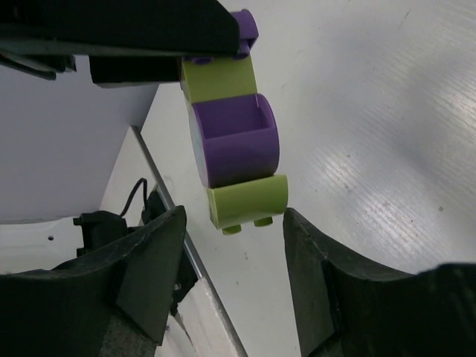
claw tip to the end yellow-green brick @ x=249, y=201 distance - 2.9cm
